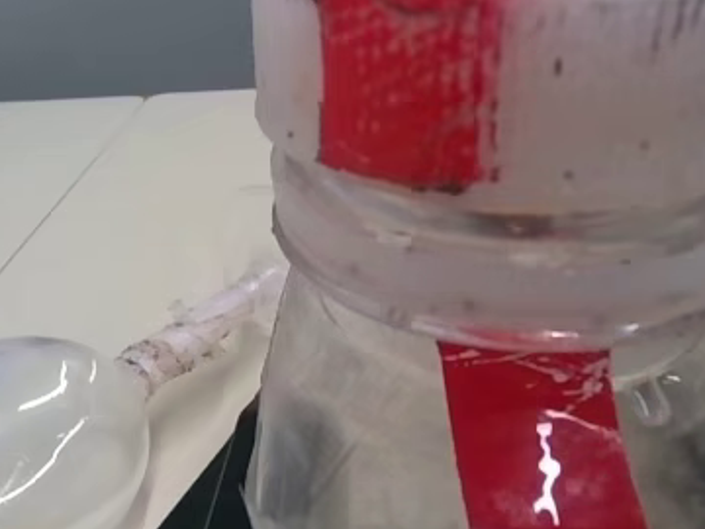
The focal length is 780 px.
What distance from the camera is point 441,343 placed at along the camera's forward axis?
0.059m

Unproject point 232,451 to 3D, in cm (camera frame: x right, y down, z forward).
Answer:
(-1.1, 1.7, 7.1)

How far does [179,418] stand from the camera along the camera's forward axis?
282 millimetres

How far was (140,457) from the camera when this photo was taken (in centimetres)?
23.9

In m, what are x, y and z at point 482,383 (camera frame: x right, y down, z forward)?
(0.010, 0.009, 0.058)

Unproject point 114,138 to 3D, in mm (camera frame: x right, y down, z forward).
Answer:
(-165, -87, 561)

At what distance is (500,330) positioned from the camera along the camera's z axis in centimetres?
5.8

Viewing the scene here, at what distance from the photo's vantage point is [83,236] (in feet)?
1.430

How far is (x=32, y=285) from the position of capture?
394 millimetres

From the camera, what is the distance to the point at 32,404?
0.219 m

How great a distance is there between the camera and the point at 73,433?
222 millimetres

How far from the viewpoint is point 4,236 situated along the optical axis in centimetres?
44.3
